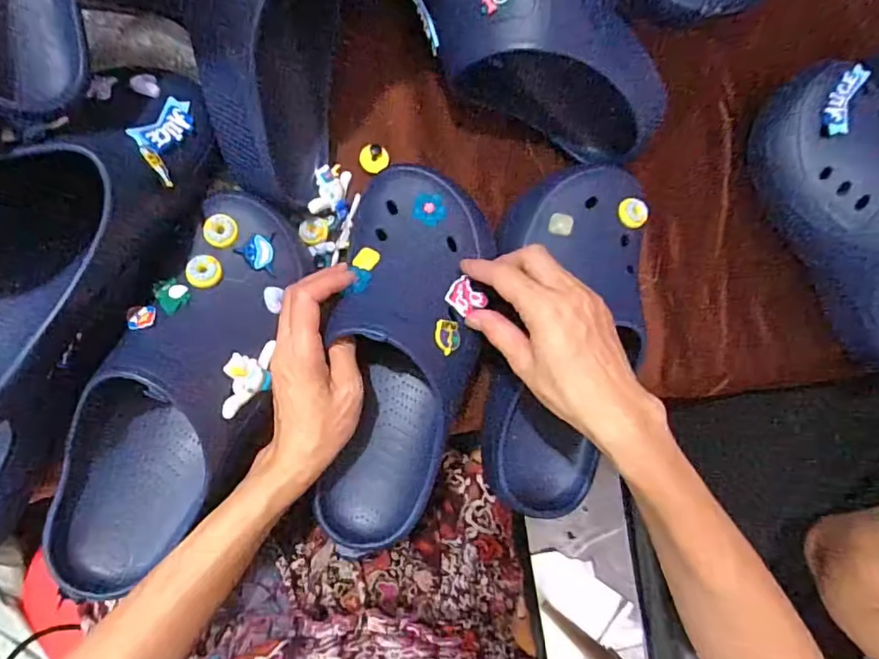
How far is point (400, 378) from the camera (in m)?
0.36
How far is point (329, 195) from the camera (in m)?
0.44
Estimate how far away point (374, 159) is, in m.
0.46
